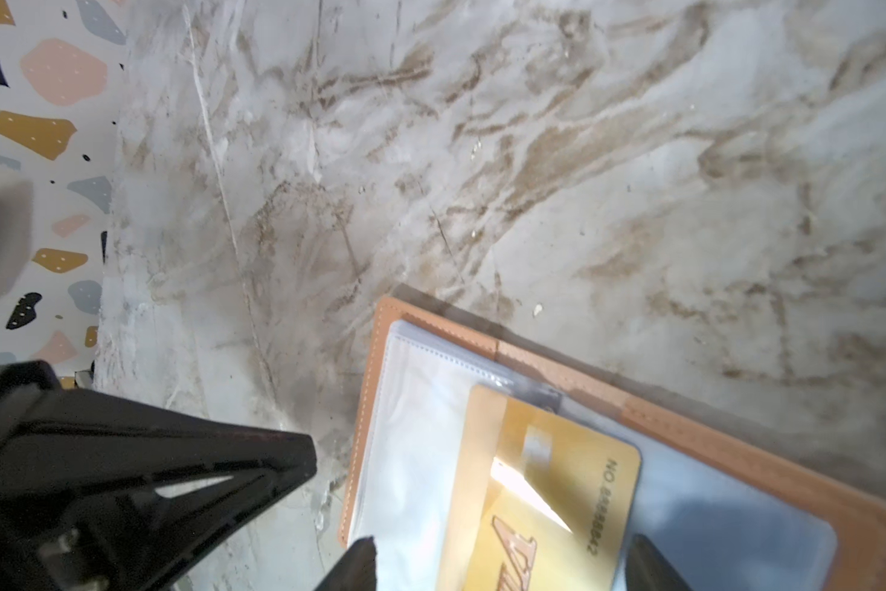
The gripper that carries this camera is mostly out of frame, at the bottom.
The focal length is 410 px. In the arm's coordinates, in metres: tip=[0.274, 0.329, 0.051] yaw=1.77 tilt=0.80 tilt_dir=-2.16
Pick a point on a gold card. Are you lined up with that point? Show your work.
Gold card: pixel (543, 487)
Where the gripper would land if lowered straight down: (556, 524)
Gap right in the picture ~ -0.004 m
Gap up in the picture ~ 0.009 m
Picture right, in the arm's axes = (cos(yaw), sin(yaw)) = (cos(1.77), sin(1.77)) = (-0.198, 0.980)
Picture up, in the arm's axes = (-sin(yaw), cos(yaw)) = (-0.980, -0.198)
Move = gap right * picture right + gap up * picture up = -0.004 * (-0.198, 0.980) + 0.009 * (-0.980, -0.198) = (-0.008, -0.006) m
Target = tip + move = (0.274, 0.329) + (-0.008, -0.006) = (0.266, 0.323) m
Distance to move = sqrt((-0.008)**2 + (-0.006)**2) = 0.010 m
Lined up (within 0.02 m)? 0.010 < 0.02, so yes
